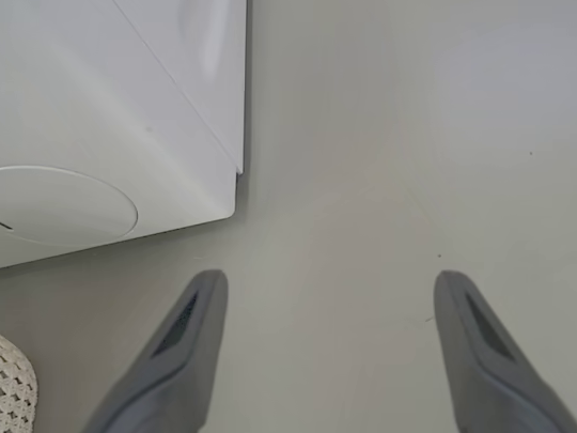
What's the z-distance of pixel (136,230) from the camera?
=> Roughly 39.0 centimetres.
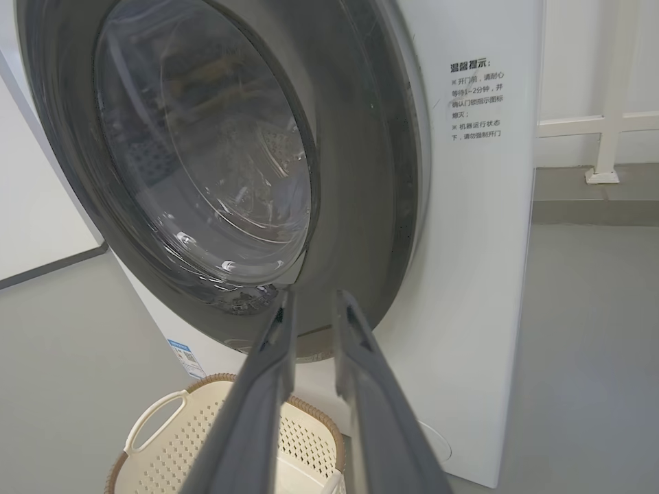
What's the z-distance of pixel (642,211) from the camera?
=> Roughly 84.9 centimetres.
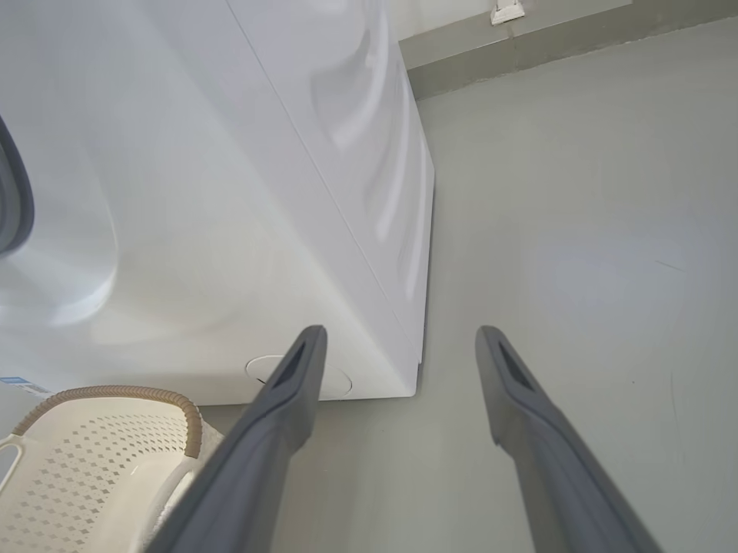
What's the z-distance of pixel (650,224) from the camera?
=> Roughly 43.3 centimetres.
